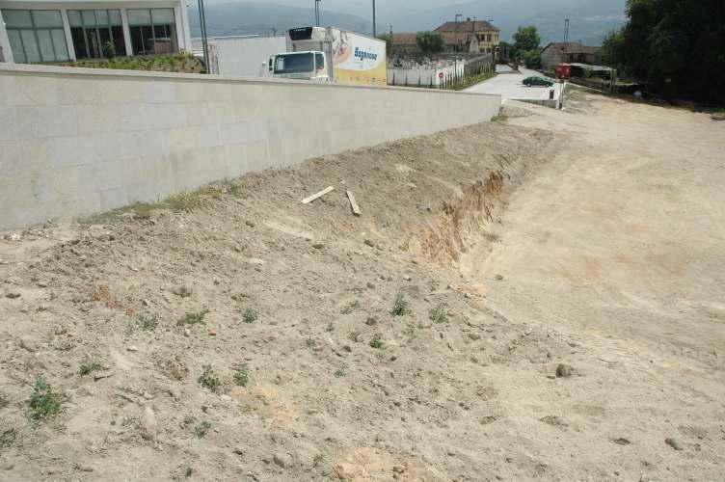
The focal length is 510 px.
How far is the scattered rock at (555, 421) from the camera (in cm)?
492.2
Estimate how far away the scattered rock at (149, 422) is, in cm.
382.8
